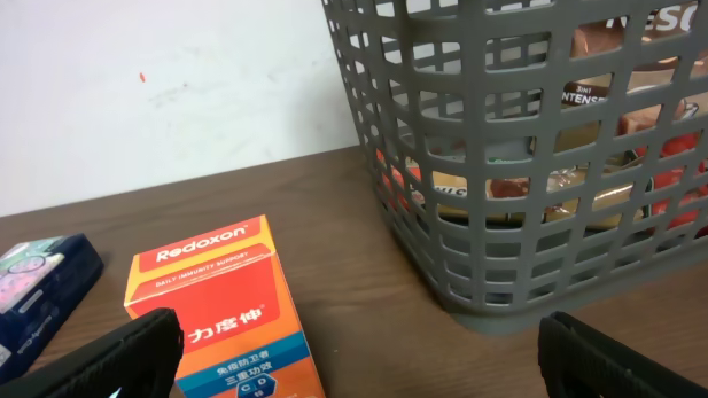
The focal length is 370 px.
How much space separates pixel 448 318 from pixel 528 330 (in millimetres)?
60

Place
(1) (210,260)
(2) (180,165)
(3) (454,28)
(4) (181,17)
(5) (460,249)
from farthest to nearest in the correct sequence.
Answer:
(2) (180,165) → (4) (181,17) → (5) (460,249) → (1) (210,260) → (3) (454,28)

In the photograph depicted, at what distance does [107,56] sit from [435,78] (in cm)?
53.7

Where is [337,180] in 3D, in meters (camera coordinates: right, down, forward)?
(-0.023, -0.026, 0.537)

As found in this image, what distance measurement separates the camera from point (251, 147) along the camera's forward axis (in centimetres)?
61.6

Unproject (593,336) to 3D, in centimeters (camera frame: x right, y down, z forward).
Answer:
(5.0, 2.8, 7.5)

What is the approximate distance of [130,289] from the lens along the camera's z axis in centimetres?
16.7

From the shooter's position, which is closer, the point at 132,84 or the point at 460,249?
the point at 460,249

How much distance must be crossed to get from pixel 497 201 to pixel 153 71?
534 millimetres

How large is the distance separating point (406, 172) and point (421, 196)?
0.87 inches

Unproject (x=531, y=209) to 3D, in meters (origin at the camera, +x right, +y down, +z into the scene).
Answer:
(0.094, 0.005, 0.194)

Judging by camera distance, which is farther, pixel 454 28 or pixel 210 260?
pixel 210 260

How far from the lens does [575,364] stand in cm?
7.8

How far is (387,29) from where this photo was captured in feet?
0.610

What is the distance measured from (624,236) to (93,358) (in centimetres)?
28.1

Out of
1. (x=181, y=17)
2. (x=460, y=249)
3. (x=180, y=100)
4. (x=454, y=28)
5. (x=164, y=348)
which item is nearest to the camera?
(x=164, y=348)

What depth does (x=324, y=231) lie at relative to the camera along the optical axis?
436mm

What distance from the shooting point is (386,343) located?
29.0cm

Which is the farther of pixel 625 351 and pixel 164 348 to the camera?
pixel 164 348

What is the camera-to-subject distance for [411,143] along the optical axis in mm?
220

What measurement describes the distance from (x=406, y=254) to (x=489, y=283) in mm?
147

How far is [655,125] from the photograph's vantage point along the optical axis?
0.184m

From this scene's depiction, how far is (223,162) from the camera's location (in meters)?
0.621
